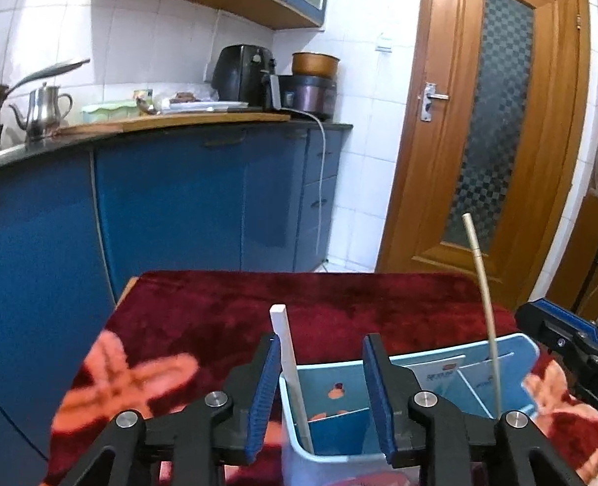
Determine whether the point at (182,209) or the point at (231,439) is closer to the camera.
The point at (231,439).
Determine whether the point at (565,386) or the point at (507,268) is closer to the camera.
The point at (565,386).
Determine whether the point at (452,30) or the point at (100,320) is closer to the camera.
The point at (100,320).
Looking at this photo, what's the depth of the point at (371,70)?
130.3 cm.
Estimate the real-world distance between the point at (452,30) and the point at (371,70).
45.5 cm.
